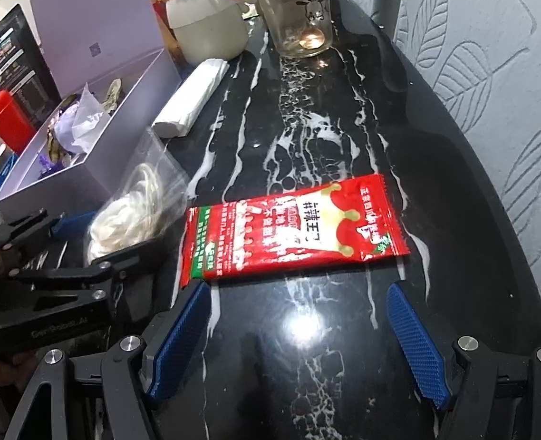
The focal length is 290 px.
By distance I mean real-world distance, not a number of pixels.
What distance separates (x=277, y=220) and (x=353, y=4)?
0.491 m

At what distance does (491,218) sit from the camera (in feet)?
0.464

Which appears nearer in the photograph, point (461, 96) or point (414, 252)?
point (414, 252)

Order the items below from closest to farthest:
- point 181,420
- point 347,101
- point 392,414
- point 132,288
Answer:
point 392,414 < point 181,420 < point 132,288 < point 347,101

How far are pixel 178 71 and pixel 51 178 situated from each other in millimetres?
242

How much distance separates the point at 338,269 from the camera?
0.507 feet

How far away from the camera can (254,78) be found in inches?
12.16

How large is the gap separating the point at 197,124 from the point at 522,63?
0.308 meters

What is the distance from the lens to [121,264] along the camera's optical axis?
0.161m

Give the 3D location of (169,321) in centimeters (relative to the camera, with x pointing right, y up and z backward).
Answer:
(-3.5, -3.5, -9.3)

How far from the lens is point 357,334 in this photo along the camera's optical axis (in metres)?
0.132

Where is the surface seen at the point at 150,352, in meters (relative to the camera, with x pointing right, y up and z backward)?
(-0.037, -0.040, -0.077)

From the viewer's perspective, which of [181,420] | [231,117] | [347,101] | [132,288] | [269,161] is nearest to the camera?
[181,420]

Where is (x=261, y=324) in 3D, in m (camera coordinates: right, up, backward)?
(-0.006, -0.056, -0.149)

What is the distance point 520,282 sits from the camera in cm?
11.5

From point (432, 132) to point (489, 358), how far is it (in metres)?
0.182

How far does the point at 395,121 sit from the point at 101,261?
0.233 m

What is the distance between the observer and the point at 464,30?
0.652 ft

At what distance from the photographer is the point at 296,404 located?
0.394ft

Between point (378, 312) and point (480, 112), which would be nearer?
point (378, 312)

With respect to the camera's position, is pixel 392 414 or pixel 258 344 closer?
pixel 392 414

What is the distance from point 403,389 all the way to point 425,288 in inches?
2.12

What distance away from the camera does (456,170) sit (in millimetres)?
168
